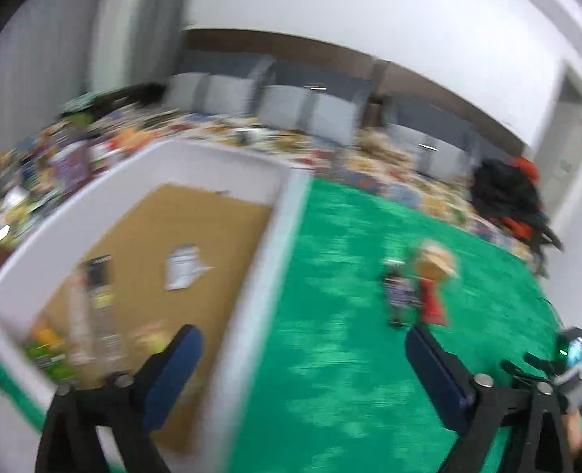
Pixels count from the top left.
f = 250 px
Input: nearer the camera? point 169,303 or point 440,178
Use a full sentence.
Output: Looking at point 169,303 and point 440,178, what sits nearer the lens is point 169,303.
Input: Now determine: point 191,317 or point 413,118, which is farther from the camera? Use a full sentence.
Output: Between point 191,317 and point 413,118, the greater distance from the camera belongs to point 413,118.
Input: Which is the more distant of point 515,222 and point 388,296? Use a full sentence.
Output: Checking point 515,222 against point 388,296, the farther from the camera turns out to be point 515,222.
